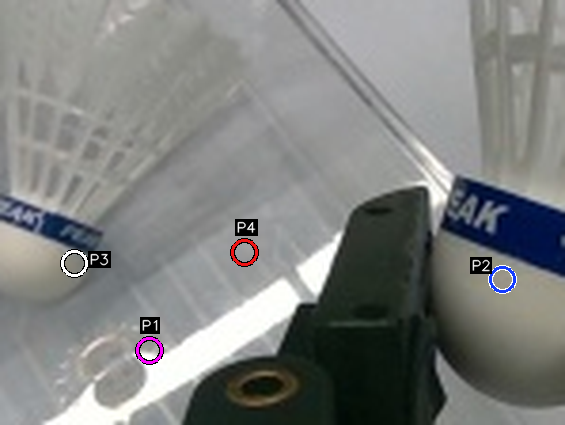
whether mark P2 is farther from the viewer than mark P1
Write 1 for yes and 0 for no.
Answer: 0
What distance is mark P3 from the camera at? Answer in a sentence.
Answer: It's roughly 22.2 centimetres from the lens.
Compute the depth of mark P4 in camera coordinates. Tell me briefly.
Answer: 23.8 centimetres from the camera.
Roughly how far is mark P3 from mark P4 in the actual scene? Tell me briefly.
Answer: About 4.3 centimetres.
